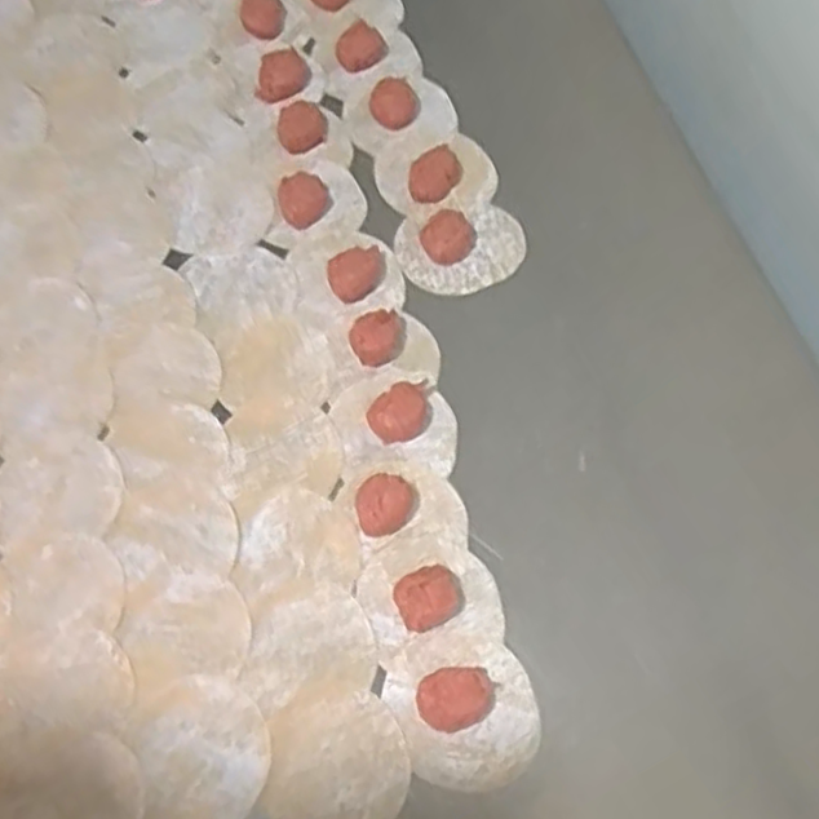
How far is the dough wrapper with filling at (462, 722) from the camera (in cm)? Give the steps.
Opposite edges: (382, 699), (536, 699)
Real size ≈ 8.2 cm
Apparent size = 536 − 382 = 154 px
Focal length ≈ 890 px
Distance from the camera = focal length × real size ÷ apparent size = 890 × 8.2 ÷ 154 = 47.4 cm
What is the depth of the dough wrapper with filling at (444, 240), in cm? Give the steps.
Opposite edges: (394, 248), (526, 248)
Real size ≈ 9.0 cm
Apparent size = 526 − 394 = 132 px
Distance from the camera = focal length × real size ÷ apparent size = 890 × 9.0 ÷ 132 = 60.7 cm
